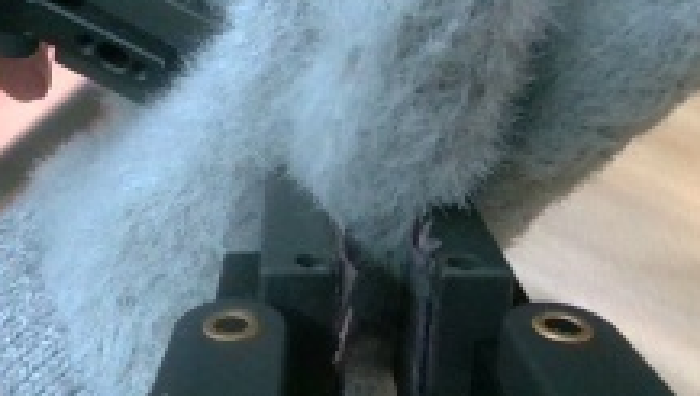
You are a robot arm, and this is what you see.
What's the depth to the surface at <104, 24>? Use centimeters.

12.0cm

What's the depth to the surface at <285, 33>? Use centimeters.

11.0cm

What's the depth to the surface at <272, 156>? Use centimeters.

11.7cm

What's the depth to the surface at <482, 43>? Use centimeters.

9.9cm

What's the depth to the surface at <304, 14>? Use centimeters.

10.8cm

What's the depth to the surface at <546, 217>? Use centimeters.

28.2cm

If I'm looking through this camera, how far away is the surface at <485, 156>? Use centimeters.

10.1cm

